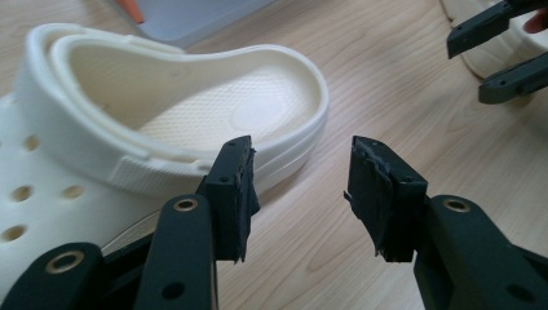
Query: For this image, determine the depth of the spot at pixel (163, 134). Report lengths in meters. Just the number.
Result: 0.178
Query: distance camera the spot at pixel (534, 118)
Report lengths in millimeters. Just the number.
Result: 289
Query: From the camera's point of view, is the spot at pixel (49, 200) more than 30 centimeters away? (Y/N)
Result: N.
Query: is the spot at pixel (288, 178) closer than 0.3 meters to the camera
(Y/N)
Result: Y.
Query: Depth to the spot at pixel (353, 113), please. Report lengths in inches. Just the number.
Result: 9.8
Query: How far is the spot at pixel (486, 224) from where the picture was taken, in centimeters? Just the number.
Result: 6.4
